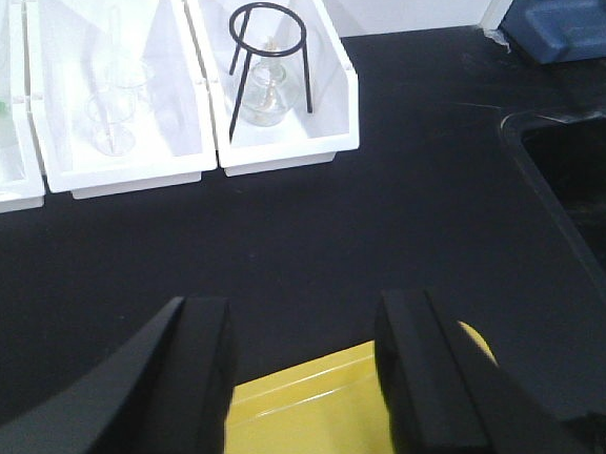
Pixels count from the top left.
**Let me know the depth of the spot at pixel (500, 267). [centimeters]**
Around 58.4 cm.

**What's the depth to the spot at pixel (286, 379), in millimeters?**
Around 450 mm.

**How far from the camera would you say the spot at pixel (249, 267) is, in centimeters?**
Around 53.3 cm.

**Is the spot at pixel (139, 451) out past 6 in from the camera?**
Nope.

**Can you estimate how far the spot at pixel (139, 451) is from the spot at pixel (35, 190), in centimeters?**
Around 45.8 cm.

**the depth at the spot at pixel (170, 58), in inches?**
Around 22.5 in.

